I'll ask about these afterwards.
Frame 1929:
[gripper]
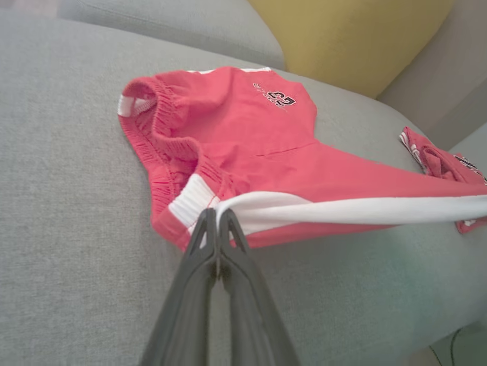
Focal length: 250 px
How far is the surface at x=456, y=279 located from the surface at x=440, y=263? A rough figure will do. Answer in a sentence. That's roughly 32 millimeters.
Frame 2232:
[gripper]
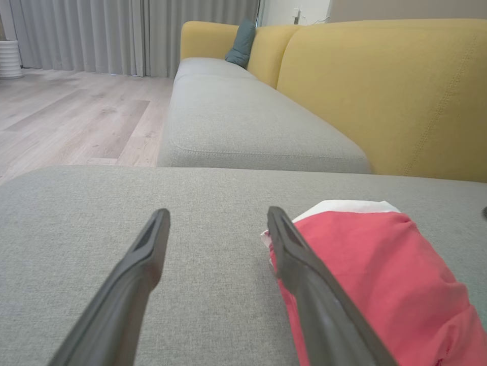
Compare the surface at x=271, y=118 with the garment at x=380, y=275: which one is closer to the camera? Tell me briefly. The garment at x=380, y=275.
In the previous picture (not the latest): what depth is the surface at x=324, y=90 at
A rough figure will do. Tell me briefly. Looks like 529 millimeters.
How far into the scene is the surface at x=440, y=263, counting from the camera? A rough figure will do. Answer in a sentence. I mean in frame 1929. I'd say 347 millimeters.
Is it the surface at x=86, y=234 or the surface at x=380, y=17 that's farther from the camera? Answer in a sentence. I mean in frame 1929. The surface at x=380, y=17 is the more distant one.
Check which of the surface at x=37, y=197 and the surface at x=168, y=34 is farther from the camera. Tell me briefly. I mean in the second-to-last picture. The surface at x=168, y=34, by depth.
